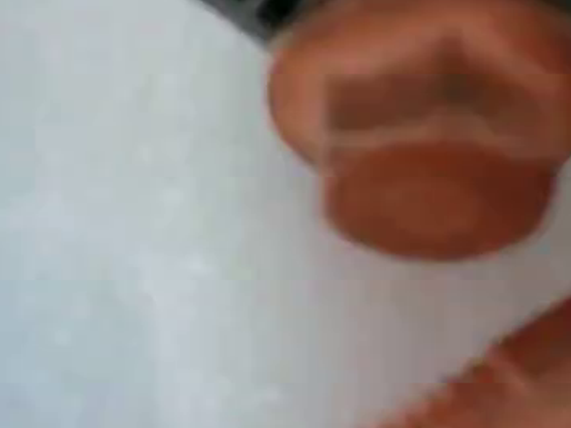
Operator: Where along the depth axis is point (68, 385), counting from the camera? Measure in cm.
Robot: It's 15.0 centimetres away.
Operator: Is point (121, 330) out past 30 centimetres from the camera? True or false?
Robot: False
Operator: More than 7 centimetres between the camera and point (137, 245)? True or false?
Robot: True
Operator: Does the gap between the lens and point (251, 374) exceed 7 centimetres? True or false?
Robot: True
Operator: Measure the straight-line distance from point (412, 277) to point (137, 245). Measure in cm.
Robot: Estimated: 5.3 centimetres.
Operator: Can you tell how far point (412, 277) is from the camera? Measure in cm.
Robot: Depth: 14.2 centimetres.
Operator: How far is point (391, 279) from me, looking through this camera? Measure in cm.
Robot: Its depth is about 14.2 centimetres.
Operator: Please give distance of point (68, 385) from point (121, 330). Measure in cm.
Robot: It's about 1.8 centimetres.
